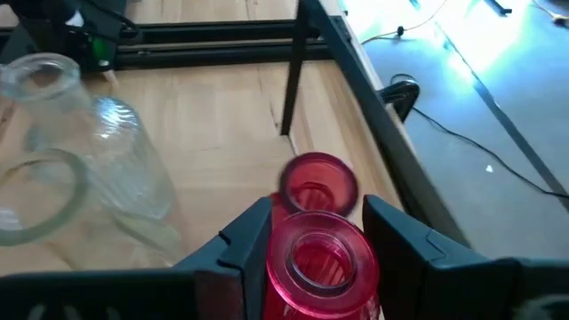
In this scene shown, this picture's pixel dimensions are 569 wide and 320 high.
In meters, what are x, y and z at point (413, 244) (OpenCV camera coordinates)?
(0.029, 0.020, 0.068)

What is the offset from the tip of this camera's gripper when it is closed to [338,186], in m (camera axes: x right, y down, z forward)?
(0.012, -0.006, 0.027)

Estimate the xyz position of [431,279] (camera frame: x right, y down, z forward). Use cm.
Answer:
(2.8, 2.4, 5.8)

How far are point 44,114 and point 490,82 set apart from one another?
225.2 centimetres

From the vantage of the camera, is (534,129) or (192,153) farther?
(534,129)

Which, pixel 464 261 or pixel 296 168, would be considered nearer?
pixel 464 261

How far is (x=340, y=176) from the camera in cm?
13.7

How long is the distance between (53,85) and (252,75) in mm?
285

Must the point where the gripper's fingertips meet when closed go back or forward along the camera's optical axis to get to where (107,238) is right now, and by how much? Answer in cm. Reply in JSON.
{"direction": "forward", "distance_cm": 2.4}

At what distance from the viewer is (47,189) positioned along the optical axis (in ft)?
0.328

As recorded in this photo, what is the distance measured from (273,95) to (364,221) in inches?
12.07

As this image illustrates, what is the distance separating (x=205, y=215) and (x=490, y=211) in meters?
1.454

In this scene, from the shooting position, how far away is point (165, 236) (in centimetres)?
17.7

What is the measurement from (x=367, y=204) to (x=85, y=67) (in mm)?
396

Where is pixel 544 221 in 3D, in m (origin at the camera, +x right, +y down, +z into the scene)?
(1.145, 0.279, 1.292)

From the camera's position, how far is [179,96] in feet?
1.185

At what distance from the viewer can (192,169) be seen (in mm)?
253

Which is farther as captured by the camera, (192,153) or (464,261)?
(192,153)

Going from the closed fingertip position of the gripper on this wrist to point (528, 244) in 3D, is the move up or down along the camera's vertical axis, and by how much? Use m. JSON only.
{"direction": "down", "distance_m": 0.344}

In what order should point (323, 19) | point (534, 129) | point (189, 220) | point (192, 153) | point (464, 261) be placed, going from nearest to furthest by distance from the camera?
point (464, 261), point (323, 19), point (189, 220), point (192, 153), point (534, 129)

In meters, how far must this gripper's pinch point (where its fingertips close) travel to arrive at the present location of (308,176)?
0.031

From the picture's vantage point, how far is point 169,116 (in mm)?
342

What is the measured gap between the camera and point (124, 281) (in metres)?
0.035

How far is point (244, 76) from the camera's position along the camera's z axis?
15.42 inches

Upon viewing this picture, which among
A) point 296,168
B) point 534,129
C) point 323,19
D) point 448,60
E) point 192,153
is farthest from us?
point 448,60

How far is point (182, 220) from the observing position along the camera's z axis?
0.227m

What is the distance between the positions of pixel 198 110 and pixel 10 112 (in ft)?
0.679
